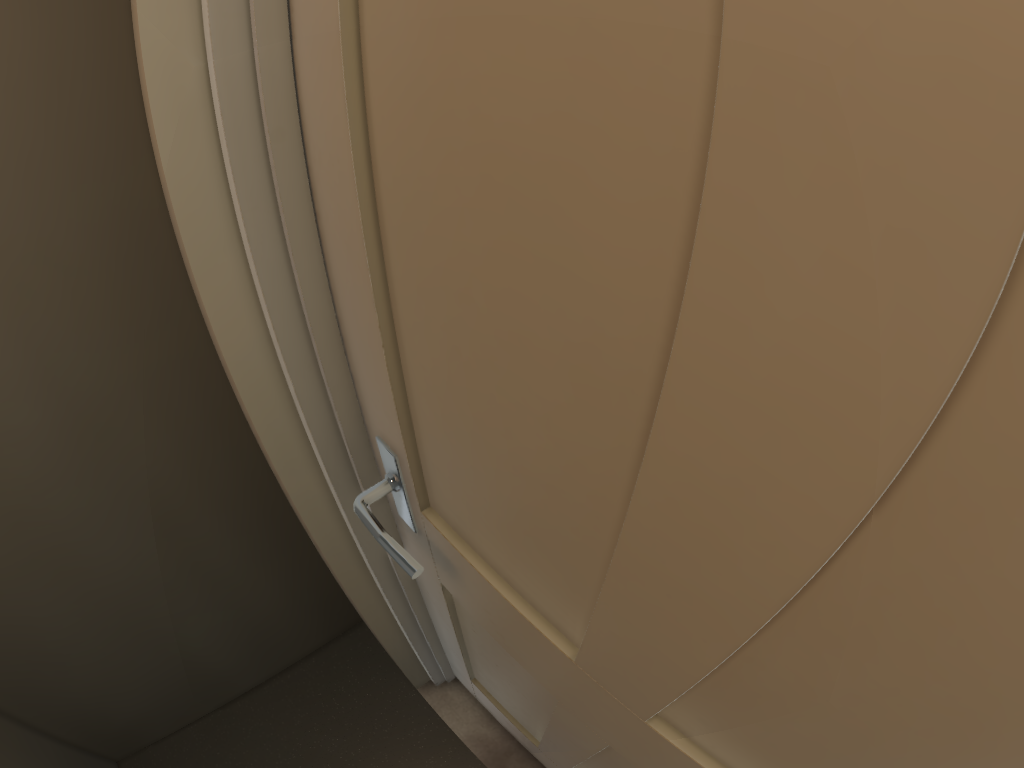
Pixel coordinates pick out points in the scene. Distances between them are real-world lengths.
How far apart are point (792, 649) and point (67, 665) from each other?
136.3 centimetres

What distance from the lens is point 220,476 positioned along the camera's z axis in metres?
0.773

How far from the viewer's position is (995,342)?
0.260ft

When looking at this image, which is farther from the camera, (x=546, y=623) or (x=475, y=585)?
(x=475, y=585)

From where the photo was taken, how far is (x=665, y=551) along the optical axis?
21.1 cm

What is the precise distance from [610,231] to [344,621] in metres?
1.477

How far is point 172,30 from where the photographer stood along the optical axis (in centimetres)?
22.5

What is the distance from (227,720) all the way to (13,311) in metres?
1.319

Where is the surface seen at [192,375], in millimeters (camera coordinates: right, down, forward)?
(-529, -14, 655)

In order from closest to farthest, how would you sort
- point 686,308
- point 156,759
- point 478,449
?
point 686,308, point 478,449, point 156,759

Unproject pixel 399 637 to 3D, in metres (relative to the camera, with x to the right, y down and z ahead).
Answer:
(-0.254, 0.571, 0.933)

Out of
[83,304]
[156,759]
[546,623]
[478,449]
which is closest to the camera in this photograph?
[478,449]

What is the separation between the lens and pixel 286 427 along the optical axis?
1.639 feet

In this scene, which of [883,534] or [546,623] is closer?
[883,534]

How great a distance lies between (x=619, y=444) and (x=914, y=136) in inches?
7.21

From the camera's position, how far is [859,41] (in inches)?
2.66

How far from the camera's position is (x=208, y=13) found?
220mm

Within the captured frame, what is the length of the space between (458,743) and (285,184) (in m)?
1.375

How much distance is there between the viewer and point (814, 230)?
0.102m

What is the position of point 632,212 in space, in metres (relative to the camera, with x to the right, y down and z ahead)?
(0.044, -0.063, 0.161)

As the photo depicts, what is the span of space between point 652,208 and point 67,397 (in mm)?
818

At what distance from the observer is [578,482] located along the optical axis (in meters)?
0.268

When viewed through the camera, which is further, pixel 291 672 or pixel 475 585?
pixel 291 672
